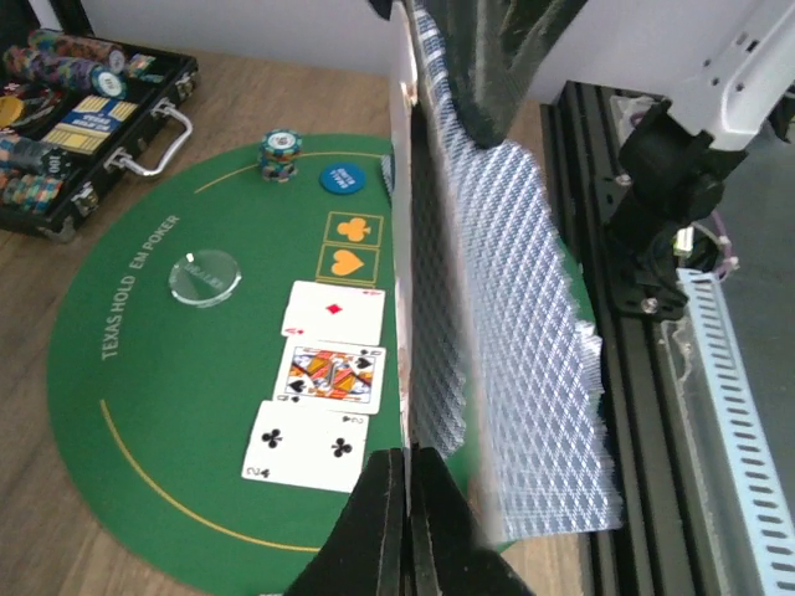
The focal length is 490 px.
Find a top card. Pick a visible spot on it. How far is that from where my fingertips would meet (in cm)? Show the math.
Where the fingertips would meet: pixel (405, 479), depth ~ 9.5 cm
Top card: pixel (324, 311), depth ~ 43.7 cm
Ahead = object depth - fingertip depth = 43.7 - 9.5 = 34.2 cm
Right of the fingertips ~ -7.0 cm
Down from the fingertips ~ -2.7 cm
Straight-line distance = sqrt(ahead**2 + right**2 + down**2) = sqrt(34.2**2 + (-7.0)**2 + (-2.7)**2) = 35.0 cm
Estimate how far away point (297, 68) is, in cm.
66.7
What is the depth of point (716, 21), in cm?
62.8
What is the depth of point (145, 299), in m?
0.430
